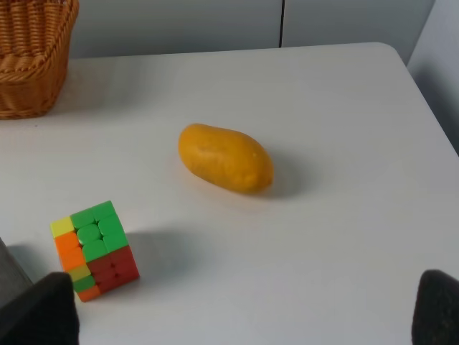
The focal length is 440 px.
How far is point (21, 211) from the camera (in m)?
0.45
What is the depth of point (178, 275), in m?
0.41
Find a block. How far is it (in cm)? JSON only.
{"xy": [9, 267], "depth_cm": 38.3}
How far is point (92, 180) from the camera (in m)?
0.48
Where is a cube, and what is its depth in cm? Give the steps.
Location: (99, 248)
Edge pixels: (79, 212), (109, 290)
Span in pixels = √((109 - 79)² + (290 - 212)²) = 84 px
True span ≈ 7.4 cm
Distance from the camera = focal length × true span / span in pixels = 440 × 7.4 / 84 = 38.8 cm
